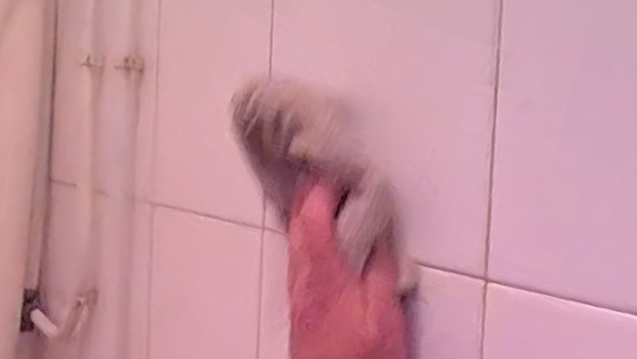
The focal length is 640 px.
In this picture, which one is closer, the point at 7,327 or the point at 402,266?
the point at 402,266

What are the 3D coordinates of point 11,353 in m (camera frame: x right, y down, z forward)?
(-0.422, 0.240, 0.878)

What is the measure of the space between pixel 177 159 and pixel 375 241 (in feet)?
1.350

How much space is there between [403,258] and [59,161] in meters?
0.678

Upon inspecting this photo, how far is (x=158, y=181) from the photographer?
27.23 inches

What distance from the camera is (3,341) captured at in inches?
34.13

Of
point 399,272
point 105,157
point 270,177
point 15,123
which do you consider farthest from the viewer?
point 15,123

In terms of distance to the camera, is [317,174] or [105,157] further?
[105,157]

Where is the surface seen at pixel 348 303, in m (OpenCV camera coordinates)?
(0.016, 0.065, 0.334)

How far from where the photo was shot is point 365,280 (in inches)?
13.40

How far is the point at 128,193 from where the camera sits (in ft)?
2.189

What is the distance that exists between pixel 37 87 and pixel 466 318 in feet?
2.257

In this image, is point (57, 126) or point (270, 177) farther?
point (57, 126)

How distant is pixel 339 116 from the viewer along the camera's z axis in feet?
1.189

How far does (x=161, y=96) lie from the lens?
656mm

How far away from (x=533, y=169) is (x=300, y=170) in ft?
0.426

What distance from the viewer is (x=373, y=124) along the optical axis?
363 millimetres

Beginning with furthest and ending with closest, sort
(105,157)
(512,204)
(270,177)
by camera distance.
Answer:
(105,157), (270,177), (512,204)

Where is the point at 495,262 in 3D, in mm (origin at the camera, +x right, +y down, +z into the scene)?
(87, 41, 313)

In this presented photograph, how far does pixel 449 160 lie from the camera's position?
1.107ft

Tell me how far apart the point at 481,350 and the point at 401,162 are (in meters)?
0.105

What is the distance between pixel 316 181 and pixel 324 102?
0.045 m

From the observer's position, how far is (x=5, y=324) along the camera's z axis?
0.862 m
